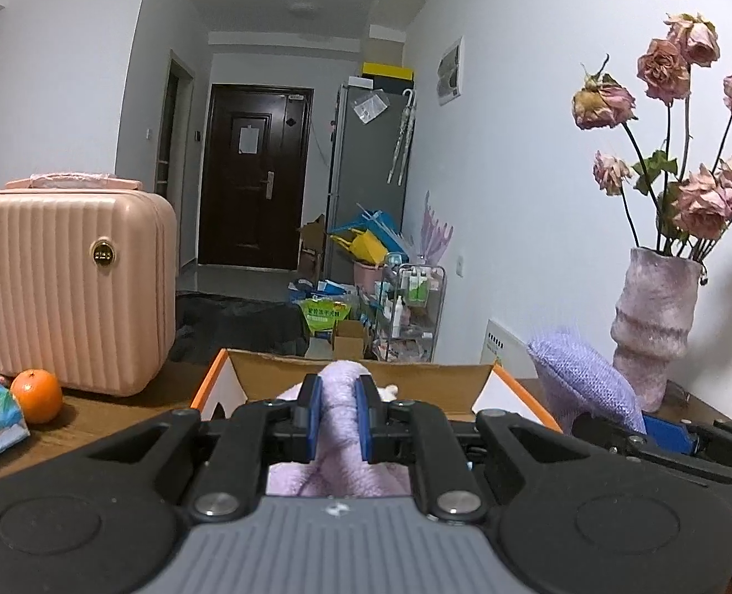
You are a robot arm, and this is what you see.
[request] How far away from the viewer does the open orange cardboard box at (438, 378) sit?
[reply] The camera is 49.1 cm from the open orange cardboard box at (438, 378).
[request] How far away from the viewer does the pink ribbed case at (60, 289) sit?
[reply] The camera is 36.1 cm from the pink ribbed case at (60, 289).
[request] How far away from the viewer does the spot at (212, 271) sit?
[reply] The camera is 445.0 cm from the spot at (212, 271).
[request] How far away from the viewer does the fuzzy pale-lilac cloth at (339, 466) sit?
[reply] The camera is 11.6 cm from the fuzzy pale-lilac cloth at (339, 466).
